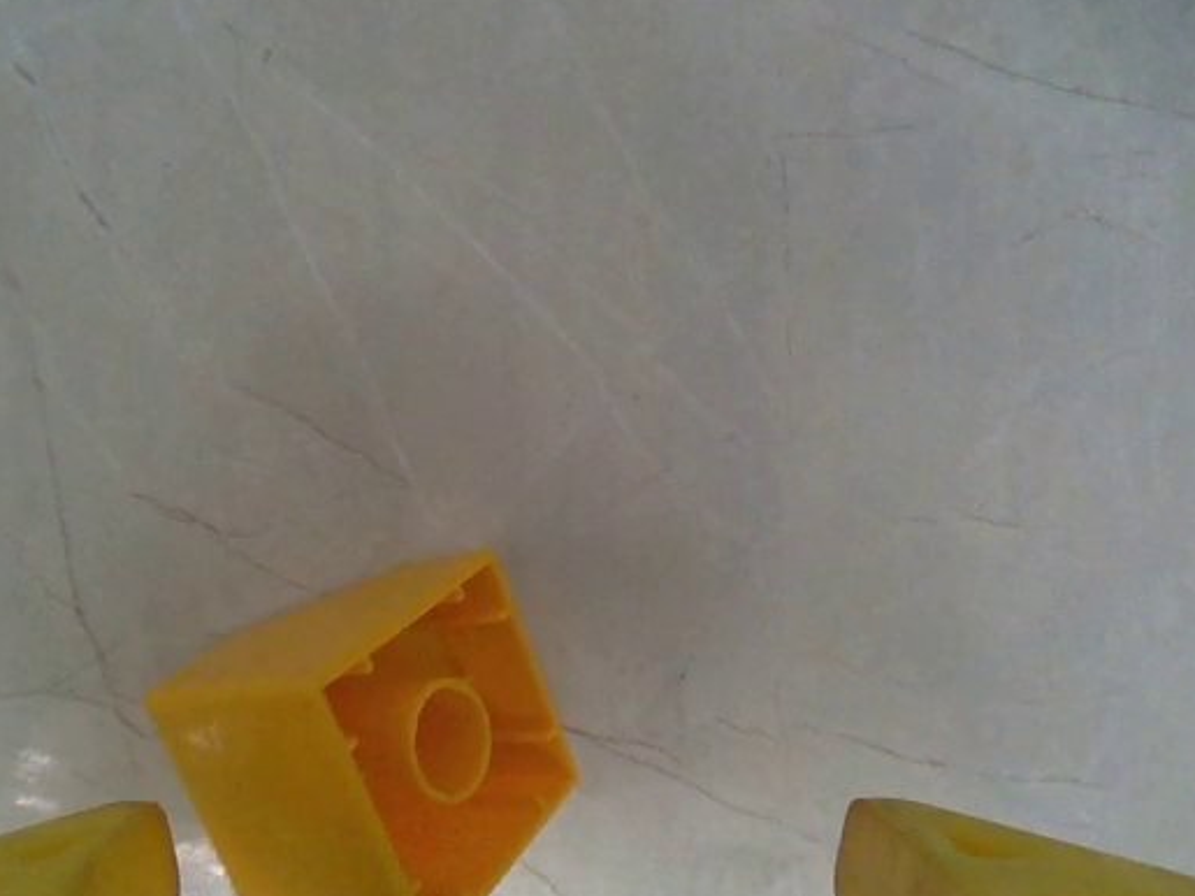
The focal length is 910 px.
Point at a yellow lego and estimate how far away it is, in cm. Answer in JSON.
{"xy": [367, 748], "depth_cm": 9.5}
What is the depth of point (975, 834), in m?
0.080
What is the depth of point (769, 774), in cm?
12.4
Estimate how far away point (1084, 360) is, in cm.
12.1
